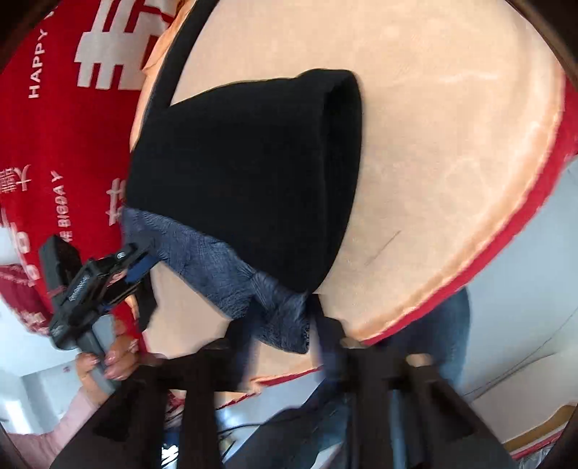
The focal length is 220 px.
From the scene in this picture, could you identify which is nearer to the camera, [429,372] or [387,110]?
[429,372]

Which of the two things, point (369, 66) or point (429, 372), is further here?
point (369, 66)

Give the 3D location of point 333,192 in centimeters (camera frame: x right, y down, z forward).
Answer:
(2.5, -2.9, 11.8)

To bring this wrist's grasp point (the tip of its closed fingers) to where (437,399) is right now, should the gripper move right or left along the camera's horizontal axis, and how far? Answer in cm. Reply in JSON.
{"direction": "right", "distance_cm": 5.1}

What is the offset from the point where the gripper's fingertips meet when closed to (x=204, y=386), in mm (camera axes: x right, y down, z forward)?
(-28, 10, -70)

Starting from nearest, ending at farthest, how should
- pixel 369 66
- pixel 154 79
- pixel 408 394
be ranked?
pixel 408 394, pixel 369 66, pixel 154 79

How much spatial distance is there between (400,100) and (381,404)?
0.134m

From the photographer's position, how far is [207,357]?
0.074 m

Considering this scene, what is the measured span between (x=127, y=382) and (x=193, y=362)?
2.9 cm

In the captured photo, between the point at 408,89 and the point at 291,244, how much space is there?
113 mm

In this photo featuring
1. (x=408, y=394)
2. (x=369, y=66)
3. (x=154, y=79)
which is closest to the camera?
(x=408, y=394)

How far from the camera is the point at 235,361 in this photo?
77mm

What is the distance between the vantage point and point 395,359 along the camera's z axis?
0.228 ft

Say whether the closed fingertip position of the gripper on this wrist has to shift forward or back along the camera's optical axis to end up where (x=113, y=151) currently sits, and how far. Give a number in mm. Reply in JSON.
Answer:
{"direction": "forward", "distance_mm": 219}

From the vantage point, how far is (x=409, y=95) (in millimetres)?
84

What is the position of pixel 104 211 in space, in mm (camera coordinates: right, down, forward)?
(-474, -88, 433)

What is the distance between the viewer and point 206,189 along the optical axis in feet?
0.517

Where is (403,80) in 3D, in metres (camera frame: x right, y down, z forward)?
(0.063, -0.088, 0.083)

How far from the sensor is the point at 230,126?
13.4 centimetres

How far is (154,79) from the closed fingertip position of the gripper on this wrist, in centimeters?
45.1

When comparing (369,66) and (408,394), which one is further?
(369,66)

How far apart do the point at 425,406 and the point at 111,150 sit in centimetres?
58.2

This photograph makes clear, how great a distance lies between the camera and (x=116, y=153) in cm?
35.5

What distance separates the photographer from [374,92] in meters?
0.093

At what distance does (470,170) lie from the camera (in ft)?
0.258
